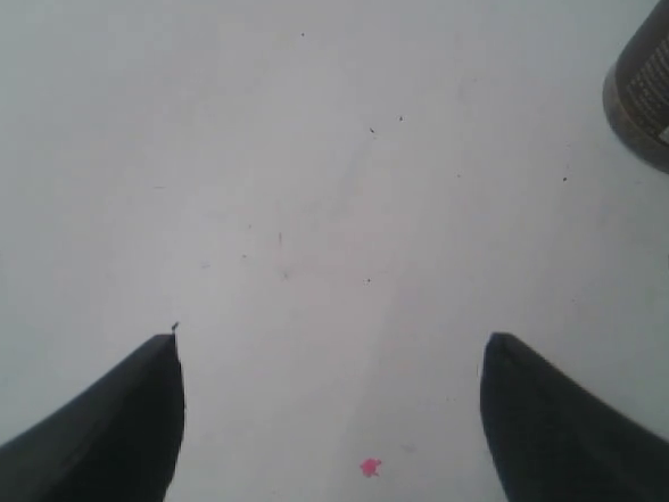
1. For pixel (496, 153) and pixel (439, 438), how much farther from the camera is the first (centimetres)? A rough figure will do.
4 cm
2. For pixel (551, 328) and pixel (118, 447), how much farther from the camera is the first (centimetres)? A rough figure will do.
15 cm
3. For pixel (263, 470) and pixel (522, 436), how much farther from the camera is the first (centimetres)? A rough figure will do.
12 cm
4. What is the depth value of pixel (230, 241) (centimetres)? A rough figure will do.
25 cm
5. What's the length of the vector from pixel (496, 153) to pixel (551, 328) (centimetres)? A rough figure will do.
8 cm
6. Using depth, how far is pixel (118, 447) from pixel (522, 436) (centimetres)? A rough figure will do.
7 cm
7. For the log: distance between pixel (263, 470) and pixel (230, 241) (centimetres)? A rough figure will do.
10 cm
